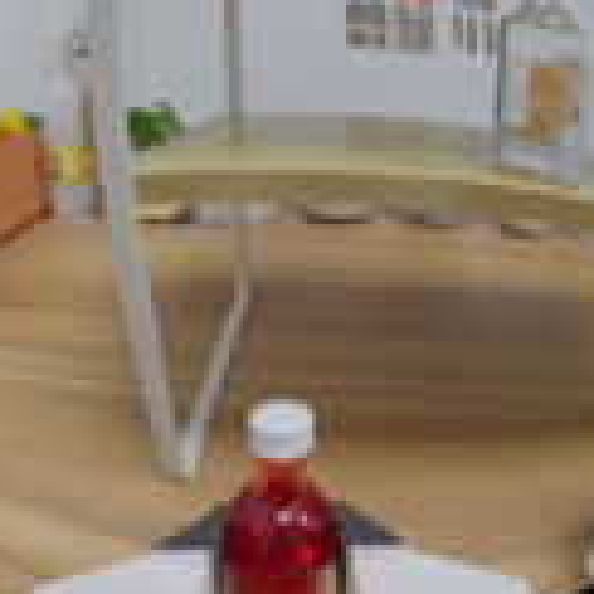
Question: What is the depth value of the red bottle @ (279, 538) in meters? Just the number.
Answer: 0.110

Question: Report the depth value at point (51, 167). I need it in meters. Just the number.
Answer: 0.541

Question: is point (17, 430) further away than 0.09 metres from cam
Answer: yes

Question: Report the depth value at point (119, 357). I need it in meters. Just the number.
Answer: 0.294

